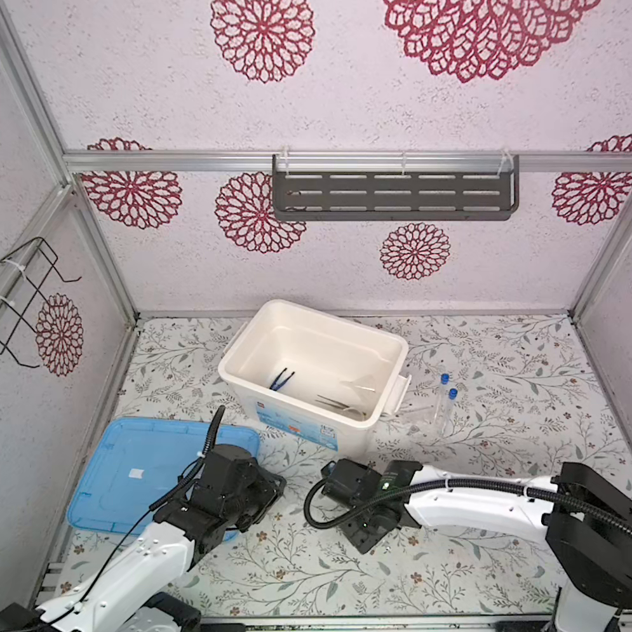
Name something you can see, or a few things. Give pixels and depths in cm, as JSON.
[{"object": "blue pen dropper", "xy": [273, 386], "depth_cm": 108.5}, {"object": "metal tweezers", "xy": [321, 399], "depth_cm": 106.4}, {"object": "white plastic storage bin", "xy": [295, 369], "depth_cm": 111.8}]
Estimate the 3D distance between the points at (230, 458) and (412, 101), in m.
0.715
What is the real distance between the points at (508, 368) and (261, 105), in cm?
78.5
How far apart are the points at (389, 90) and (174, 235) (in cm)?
56.4
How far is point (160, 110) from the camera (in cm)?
88.6
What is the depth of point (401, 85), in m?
0.858
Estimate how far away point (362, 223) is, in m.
1.090
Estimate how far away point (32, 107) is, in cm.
84.8
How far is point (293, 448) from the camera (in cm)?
99.2
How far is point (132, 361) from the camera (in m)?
1.158
